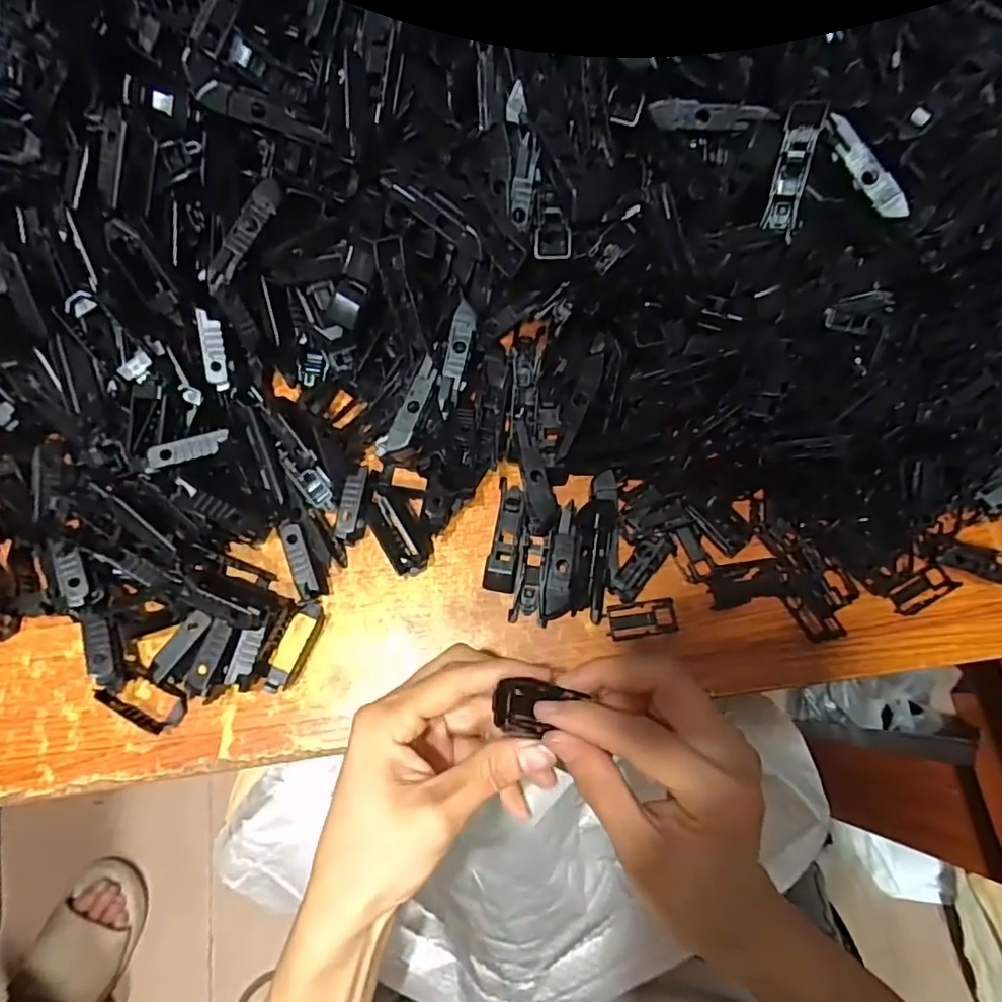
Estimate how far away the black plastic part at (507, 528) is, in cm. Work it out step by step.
Opposite edges: (517, 486), (496, 592)
Real span ≈ 6.4 cm
Apparent span = √((517 - 496)² + (592 - 486)²) = 108 px
Focal length ≈ 590 px
Distance from the camera = focal length × real span / apparent span = 590 × 6.4 / 108 = 35.0 cm
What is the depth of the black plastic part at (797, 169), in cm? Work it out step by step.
Opposite edges: (812, 101), (774, 233)
Real span ≈ 7.4 cm
Apparent span = √((812 - 774)² + (233 - 101)²) = 137 px
Distance from the camera = focal length × real span / apparent span = 590 × 7.4 / 137 = 31.9 cm
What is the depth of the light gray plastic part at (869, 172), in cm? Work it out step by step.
Opposite edges: (828, 119), (906, 217)
Real span ≈ 6.6 cm
Apparent span = √((906 - 828)² + (217 - 119)²) = 125 px
Distance from the camera = focal length × real span / apparent span = 590 × 6.6 / 125 = 31.2 cm
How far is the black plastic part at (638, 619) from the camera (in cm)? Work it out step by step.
Opposite edges: (608, 625), (677, 615)
Real span ≈ 4.0 cm
Apparent span = √((677 - 608)² + (625 - 615)²) = 70 px
Distance from the camera = focal length × real span / apparent span = 590 × 4.0 / 70 = 33.7 cm
